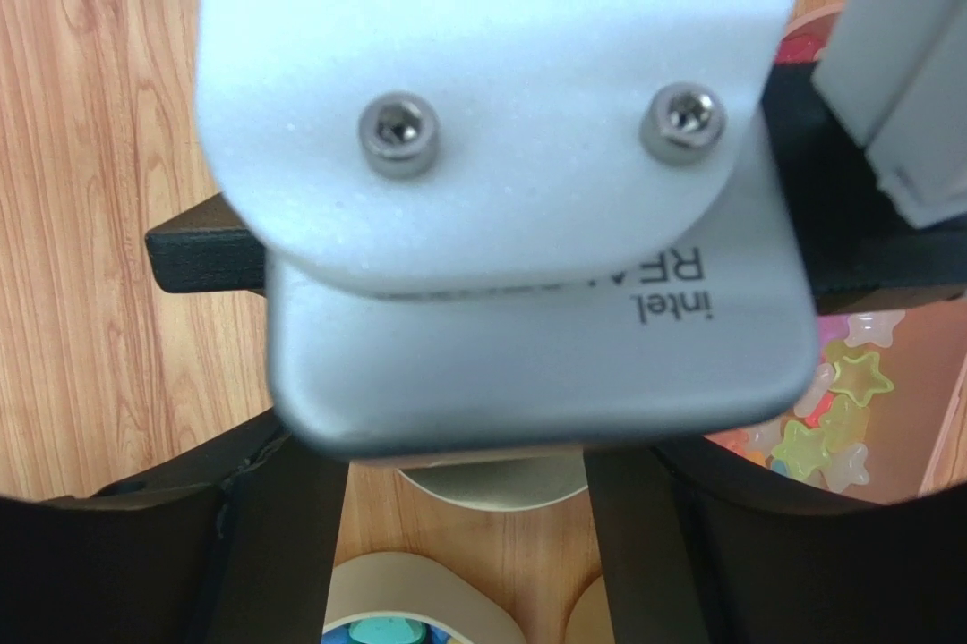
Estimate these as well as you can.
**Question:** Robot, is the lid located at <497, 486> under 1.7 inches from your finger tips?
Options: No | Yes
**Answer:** Yes

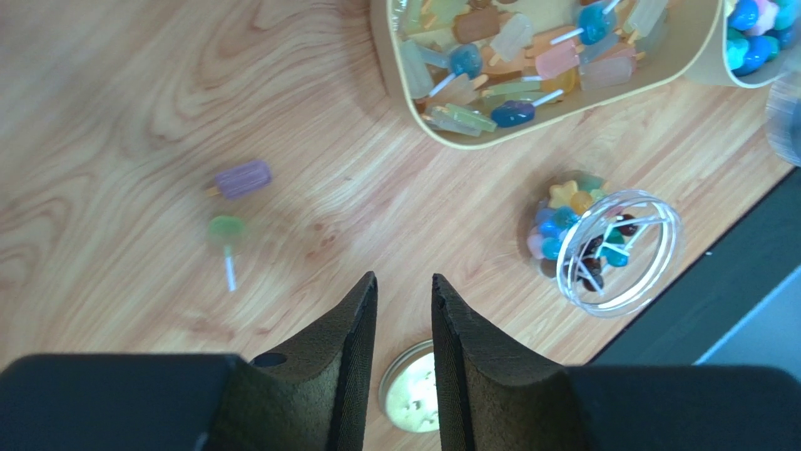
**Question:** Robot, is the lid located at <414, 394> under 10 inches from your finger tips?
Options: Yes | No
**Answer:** Yes

